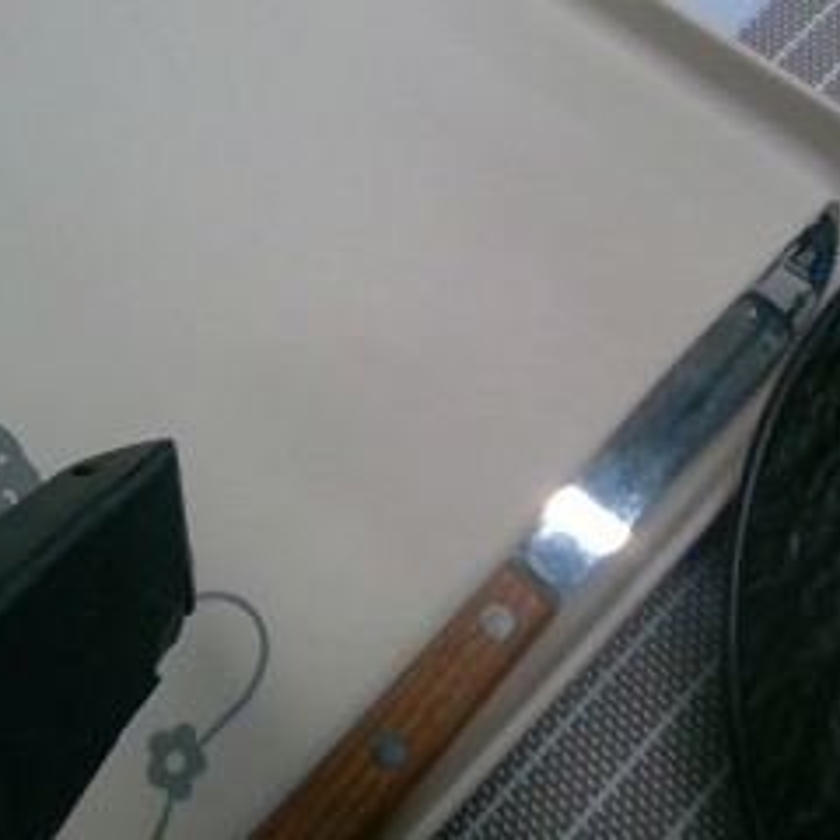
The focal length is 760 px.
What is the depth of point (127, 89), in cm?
19.3
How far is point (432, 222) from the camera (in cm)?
17.5
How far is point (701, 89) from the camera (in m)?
0.179
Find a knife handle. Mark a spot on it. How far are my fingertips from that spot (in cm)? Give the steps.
Where the fingertips would meet: at (548, 463), depth ≈ 11.2 cm
Knife handle: at (344, 803), depth ≈ 12.3 cm
Ahead = object depth − fingertip depth = 12.3 − 11.2 = 1.1 cm
Right of the fingertips ≈ -3.2 cm
Down from the fingertips ≈ 5.6 cm
Distance = √(ahead² + right² + down²) = √(1.1² + (-3.2)² + 5.6²) = 6.5 cm
